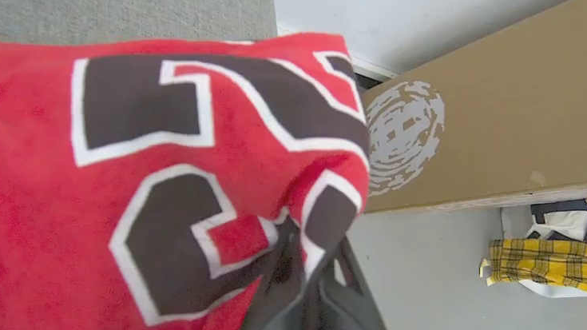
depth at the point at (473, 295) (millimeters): 881
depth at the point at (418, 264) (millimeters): 799
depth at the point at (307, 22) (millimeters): 590
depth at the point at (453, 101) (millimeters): 604
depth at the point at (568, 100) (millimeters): 479
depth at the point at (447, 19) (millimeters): 590
